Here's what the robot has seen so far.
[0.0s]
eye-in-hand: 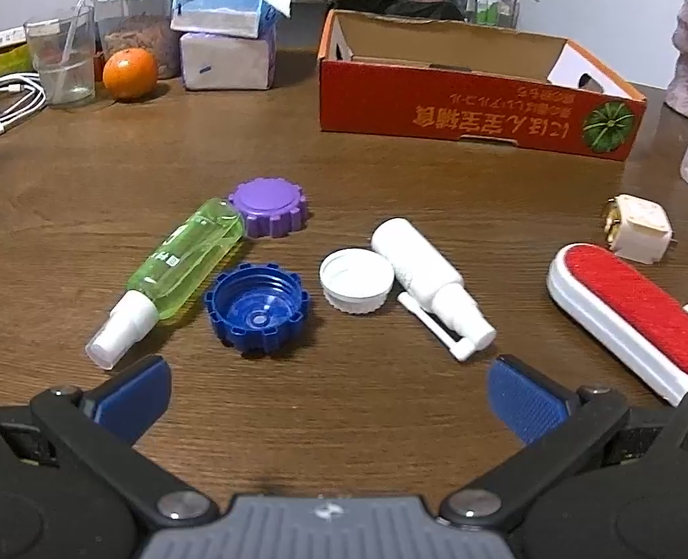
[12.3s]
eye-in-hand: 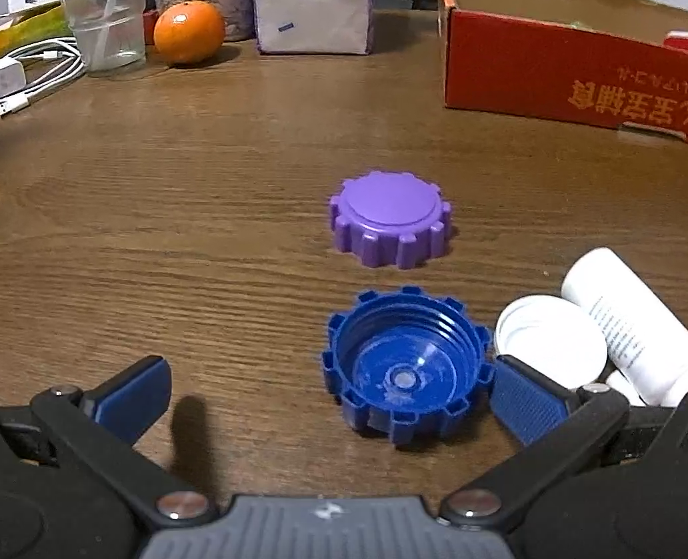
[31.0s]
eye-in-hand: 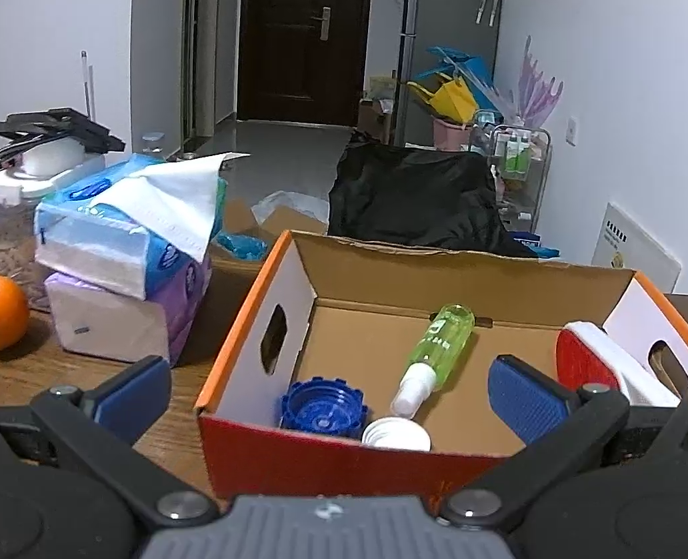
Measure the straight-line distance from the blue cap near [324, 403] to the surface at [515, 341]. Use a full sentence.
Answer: The blue cap near [324, 403] and the surface at [515, 341] are 199 mm apart.
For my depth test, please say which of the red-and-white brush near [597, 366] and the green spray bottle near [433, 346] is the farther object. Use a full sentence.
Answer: Between the green spray bottle near [433, 346] and the red-and-white brush near [597, 366], the one that lies farther from the camera is the green spray bottle.
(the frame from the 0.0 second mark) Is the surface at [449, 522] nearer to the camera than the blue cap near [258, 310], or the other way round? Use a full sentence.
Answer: In the comparison between the blue cap near [258, 310] and the surface at [449, 522], the closer to the camera is the surface at [449, 522].
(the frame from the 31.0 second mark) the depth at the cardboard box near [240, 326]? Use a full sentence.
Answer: The depth at the cardboard box near [240, 326] is 293 mm.
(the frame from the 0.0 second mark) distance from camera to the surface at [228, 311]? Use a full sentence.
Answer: The surface at [228, 311] is at a depth of 273 mm.
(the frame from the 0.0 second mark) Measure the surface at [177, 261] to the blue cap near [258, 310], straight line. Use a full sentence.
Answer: The Euclidean distance from the surface at [177, 261] to the blue cap near [258, 310] measures 53 mm.
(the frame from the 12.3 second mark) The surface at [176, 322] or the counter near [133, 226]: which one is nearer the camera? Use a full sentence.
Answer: Looking at the surface at [176, 322] and the counter near [133, 226], what sits nearer the lens is the surface at [176, 322].
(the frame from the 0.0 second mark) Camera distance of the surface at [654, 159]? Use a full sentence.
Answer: Measured from the camera, the surface at [654, 159] is 475 mm away.
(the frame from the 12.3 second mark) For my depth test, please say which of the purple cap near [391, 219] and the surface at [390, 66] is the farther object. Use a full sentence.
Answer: Ranking the purple cap near [391, 219] and the surface at [390, 66] by depth, the farther comes out as the surface at [390, 66].
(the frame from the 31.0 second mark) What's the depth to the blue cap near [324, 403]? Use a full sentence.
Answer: The blue cap near [324, 403] has a depth from the camera of 319 mm.
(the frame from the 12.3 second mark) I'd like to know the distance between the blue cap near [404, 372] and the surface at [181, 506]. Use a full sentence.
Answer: The blue cap near [404, 372] and the surface at [181, 506] are 103 mm apart.
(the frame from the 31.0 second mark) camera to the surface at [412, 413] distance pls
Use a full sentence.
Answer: The surface at [412, 413] has a depth from the camera of 322 mm.
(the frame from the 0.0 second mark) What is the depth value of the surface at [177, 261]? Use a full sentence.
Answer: The distance from the camera to the surface at [177, 261] is 266 mm.
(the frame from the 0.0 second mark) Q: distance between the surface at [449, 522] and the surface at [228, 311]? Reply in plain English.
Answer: Straight-line distance, the surface at [449, 522] to the surface at [228, 311]: 226 mm.
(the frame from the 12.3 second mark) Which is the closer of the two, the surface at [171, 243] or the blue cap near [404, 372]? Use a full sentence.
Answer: Of the two, the surface at [171, 243] and the blue cap near [404, 372], the one nearest the camera is the blue cap near [404, 372].
